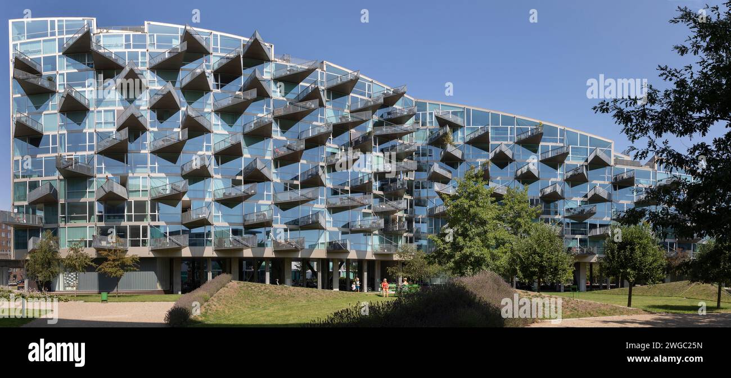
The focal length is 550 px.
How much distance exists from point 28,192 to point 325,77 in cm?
2771

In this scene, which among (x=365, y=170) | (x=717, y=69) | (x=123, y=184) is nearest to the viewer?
(x=717, y=69)

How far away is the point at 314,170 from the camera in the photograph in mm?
49938

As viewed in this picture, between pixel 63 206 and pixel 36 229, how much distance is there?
3231mm

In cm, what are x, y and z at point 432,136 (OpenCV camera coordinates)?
(729, -569, 5959)

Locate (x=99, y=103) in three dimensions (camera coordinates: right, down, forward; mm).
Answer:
(-22502, -7247, 46062)

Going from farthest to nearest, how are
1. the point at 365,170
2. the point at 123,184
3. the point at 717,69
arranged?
1. the point at 365,170
2. the point at 123,184
3. the point at 717,69

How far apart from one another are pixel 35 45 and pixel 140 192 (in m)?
16.0

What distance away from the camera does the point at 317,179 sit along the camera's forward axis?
164 ft

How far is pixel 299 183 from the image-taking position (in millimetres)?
49781

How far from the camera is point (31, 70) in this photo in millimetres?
46656

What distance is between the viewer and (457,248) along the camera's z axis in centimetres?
3216

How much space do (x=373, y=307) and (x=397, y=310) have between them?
151 centimetres

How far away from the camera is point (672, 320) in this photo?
1720cm

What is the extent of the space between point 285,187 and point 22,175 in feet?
72.9

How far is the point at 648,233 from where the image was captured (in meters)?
29.1

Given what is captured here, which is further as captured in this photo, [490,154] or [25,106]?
[490,154]

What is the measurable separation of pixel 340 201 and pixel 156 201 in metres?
16.0

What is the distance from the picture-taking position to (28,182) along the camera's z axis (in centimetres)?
4634

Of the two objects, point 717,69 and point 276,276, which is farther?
point 276,276

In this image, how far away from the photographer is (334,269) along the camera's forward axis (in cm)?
5178

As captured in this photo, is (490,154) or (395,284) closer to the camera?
(395,284)

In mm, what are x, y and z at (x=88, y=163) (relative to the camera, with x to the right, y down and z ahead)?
(-23118, -2131, 45406)
